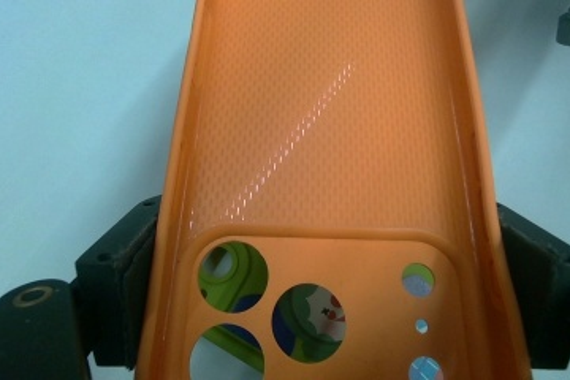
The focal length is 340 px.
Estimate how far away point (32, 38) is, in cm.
18.5
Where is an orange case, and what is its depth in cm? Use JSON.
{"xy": [330, 162], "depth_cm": 8.8}
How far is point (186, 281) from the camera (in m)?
0.076
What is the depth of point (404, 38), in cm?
9.8
